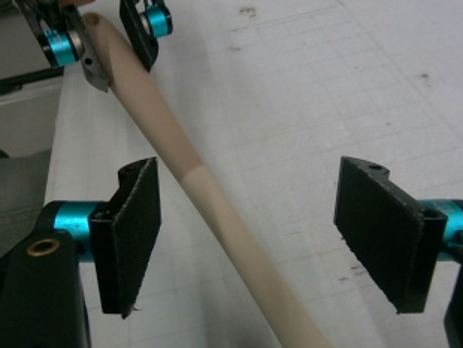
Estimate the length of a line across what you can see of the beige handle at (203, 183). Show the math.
Physical size: about 1.4 cm
Edges: (187, 194), (213, 177)
Apparent size = sqrt((213 - 187)^2 + (194 - 177)^2) = 31 px
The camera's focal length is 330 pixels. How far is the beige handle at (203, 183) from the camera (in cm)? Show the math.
Distance from the camera = focal length * physical size / apparent size = 330 * 1.4 / 31 = 14.9 cm
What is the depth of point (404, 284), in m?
0.073
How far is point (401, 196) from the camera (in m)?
0.076
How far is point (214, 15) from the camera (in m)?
0.296
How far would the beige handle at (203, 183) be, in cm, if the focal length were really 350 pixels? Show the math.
Distance from the camera = focal length * physical size / apparent size = 350 * 1.4 / 31 = 15.8 cm
